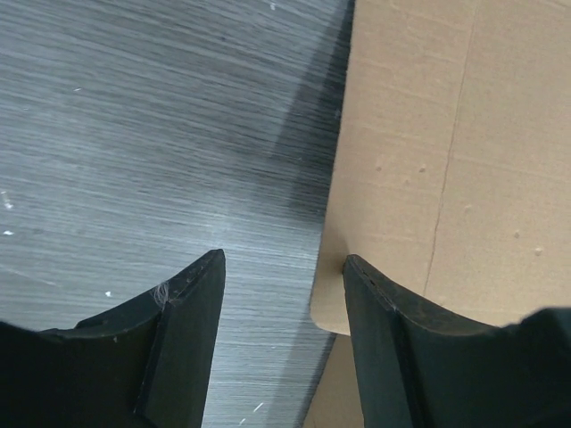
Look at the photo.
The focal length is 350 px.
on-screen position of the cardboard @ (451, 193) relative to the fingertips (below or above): Above
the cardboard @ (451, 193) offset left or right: Right: 8.1 cm
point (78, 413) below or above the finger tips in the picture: Below
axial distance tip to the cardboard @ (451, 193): 3.1 cm
